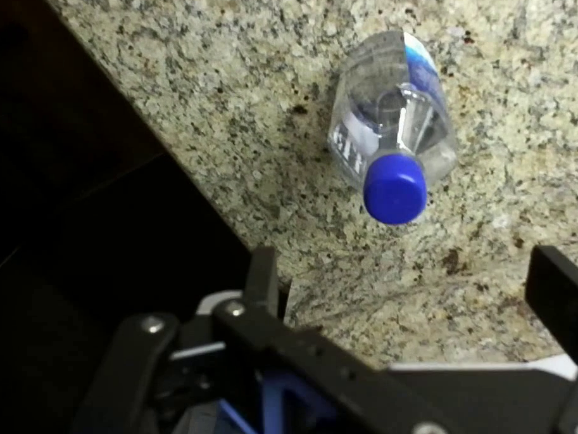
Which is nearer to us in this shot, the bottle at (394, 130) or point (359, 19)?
the bottle at (394, 130)
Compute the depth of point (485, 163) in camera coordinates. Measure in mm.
about 389 mm
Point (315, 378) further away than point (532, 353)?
no
